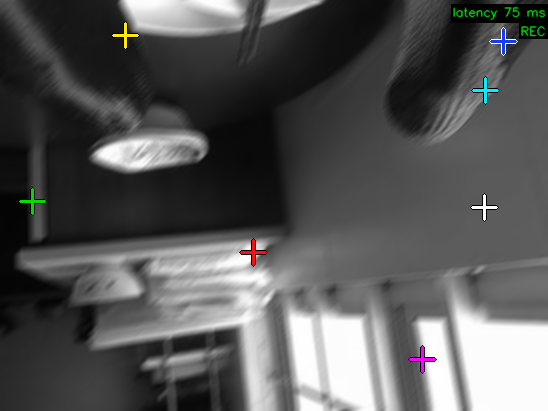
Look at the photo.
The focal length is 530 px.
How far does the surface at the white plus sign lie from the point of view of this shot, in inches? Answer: 15.9 inches
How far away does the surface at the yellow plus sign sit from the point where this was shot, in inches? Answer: 3.7 inches
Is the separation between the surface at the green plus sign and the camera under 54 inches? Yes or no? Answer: yes
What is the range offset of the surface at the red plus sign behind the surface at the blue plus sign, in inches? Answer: 34.4 inches
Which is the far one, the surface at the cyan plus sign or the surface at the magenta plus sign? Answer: the surface at the magenta plus sign
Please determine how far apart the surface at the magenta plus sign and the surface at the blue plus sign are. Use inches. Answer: 28.1 inches
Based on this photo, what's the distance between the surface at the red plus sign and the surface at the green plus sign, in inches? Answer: 14.3 inches
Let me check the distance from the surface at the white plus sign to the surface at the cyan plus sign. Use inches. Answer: 14.0 inches
